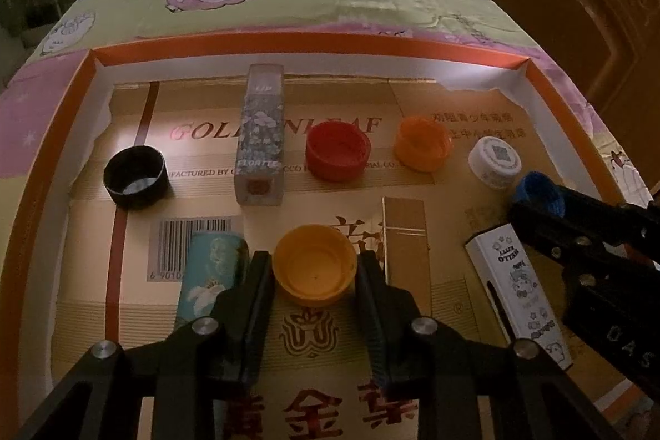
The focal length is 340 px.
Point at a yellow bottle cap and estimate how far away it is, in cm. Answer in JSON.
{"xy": [315, 271], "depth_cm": 12.0}
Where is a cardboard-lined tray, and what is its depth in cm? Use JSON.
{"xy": [59, 140], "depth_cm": 12.9}
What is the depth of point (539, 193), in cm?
15.2
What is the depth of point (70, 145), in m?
0.138
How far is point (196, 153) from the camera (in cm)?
15.9
